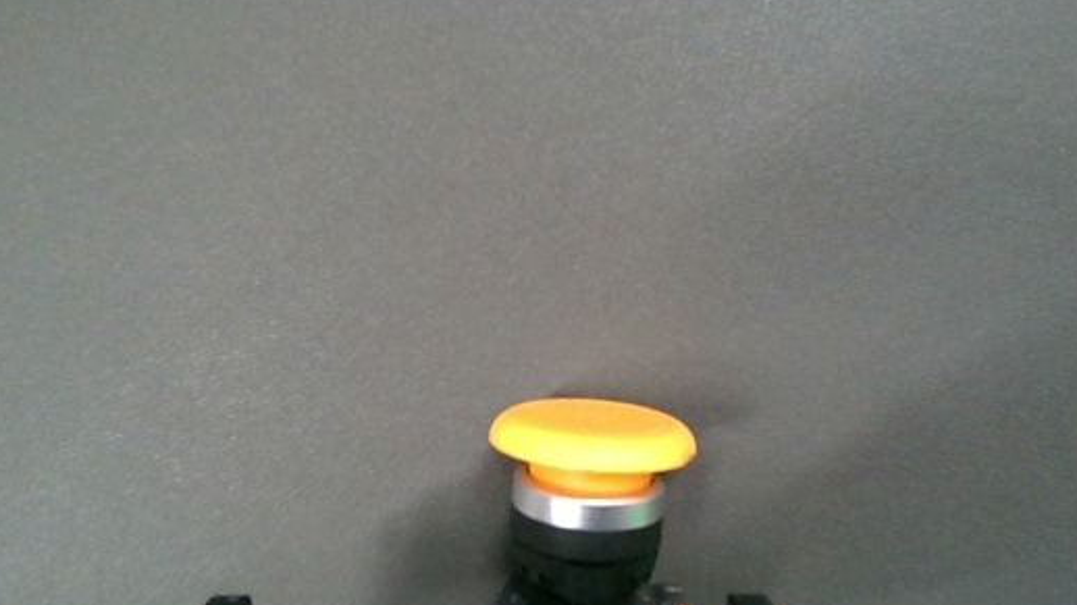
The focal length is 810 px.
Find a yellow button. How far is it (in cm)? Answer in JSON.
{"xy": [579, 445], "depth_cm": 14.5}
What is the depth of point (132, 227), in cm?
18.2
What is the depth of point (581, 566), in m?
0.149
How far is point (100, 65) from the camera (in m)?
0.181
